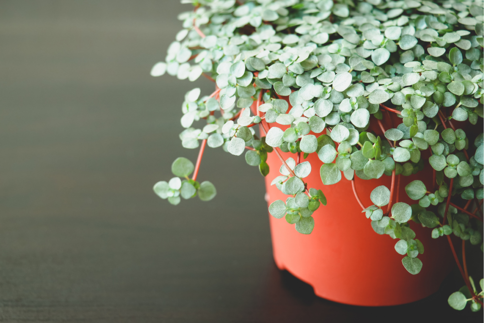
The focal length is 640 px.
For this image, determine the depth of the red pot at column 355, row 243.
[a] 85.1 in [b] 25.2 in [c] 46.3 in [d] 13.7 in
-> d
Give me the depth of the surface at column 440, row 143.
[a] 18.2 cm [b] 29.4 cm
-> b
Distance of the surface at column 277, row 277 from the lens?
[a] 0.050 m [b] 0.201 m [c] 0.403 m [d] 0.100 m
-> c
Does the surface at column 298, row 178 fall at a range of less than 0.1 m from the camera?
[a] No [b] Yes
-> a
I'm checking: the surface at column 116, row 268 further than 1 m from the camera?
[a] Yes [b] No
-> b
